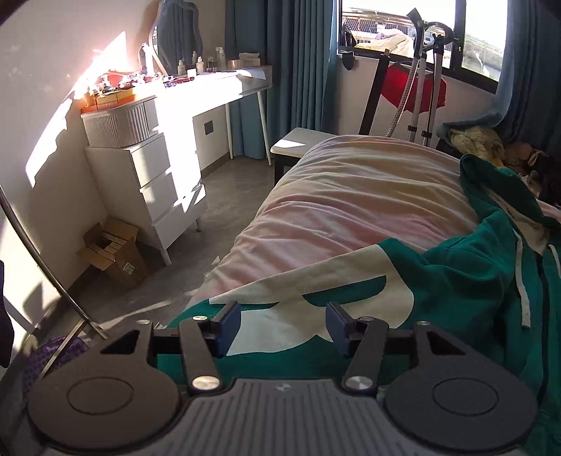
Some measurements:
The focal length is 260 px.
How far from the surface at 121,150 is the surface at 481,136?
About 1761 mm
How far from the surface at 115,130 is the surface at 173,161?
About 309 mm
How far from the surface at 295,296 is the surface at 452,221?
About 322 mm
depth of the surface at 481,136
About 1085 mm
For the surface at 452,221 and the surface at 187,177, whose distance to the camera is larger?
The surface at 187,177
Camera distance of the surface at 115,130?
About 778 mm
